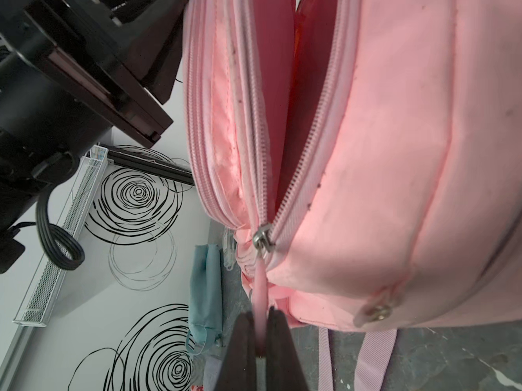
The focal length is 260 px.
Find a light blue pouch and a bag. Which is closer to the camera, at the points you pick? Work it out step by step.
Light blue pouch: at (205, 294), depth ~ 57.4 cm
Bag: at (414, 121), depth ~ 7.1 cm
Compare the depths: 7.1 < 57.4
Closer: bag
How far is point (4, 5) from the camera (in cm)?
10.9
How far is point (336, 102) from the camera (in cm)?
7.8
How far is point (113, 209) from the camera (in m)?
0.828
